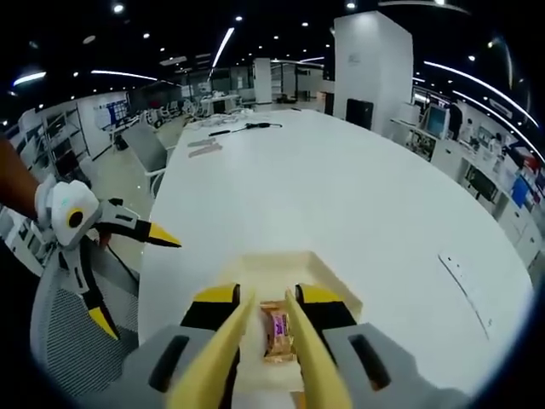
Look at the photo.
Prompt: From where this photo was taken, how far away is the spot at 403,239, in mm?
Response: 300

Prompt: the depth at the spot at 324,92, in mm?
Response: 3055

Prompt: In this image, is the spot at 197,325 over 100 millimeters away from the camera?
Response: no

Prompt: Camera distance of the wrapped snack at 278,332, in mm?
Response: 175

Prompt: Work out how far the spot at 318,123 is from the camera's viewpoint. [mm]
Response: 1045

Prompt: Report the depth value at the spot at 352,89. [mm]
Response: 2227

